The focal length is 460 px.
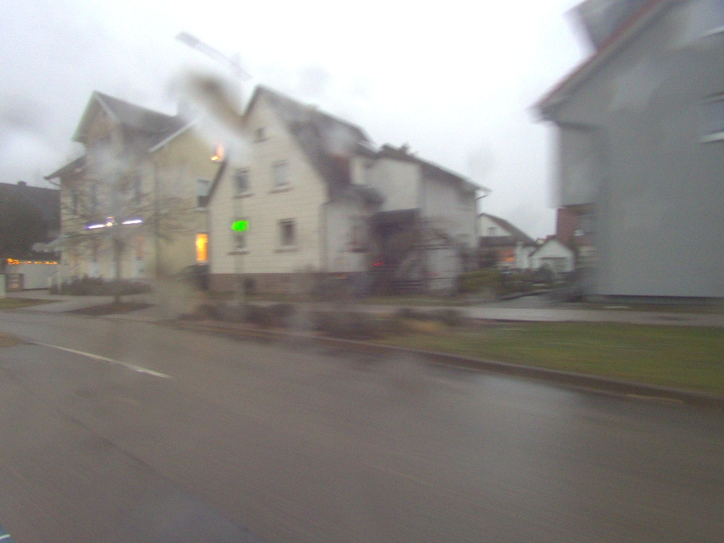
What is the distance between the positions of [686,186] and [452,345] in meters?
8.82

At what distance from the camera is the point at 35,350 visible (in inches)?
367

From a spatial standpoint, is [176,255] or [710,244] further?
[176,255]

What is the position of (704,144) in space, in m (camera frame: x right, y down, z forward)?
(8.90, -3.22, 12.71)

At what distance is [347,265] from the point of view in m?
21.8

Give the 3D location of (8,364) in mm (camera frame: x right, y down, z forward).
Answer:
(-6239, 1601, 7691)

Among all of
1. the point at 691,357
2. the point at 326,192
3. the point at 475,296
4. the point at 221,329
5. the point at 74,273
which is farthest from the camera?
the point at 74,273

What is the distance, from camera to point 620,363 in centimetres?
717

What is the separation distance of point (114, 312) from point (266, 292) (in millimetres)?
7047

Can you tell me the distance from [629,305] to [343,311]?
8430 millimetres

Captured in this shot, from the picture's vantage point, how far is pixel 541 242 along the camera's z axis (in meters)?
46.9

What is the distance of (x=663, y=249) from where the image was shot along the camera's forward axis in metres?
13.3

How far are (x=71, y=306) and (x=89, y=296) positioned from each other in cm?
353

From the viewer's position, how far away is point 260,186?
882 inches

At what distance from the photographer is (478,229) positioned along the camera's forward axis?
33.5 metres

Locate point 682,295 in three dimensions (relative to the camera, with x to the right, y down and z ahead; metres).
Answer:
(8.57, 0.61, 13.03)

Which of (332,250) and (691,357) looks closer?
(691,357)

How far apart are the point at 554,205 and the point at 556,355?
8.30 metres

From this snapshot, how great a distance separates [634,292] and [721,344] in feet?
20.2

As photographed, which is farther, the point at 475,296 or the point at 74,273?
the point at 74,273

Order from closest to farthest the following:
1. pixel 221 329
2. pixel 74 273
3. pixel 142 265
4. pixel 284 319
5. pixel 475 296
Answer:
pixel 284 319 → pixel 221 329 → pixel 475 296 → pixel 142 265 → pixel 74 273

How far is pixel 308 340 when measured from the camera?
9.98 m

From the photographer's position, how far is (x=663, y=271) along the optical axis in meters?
13.2
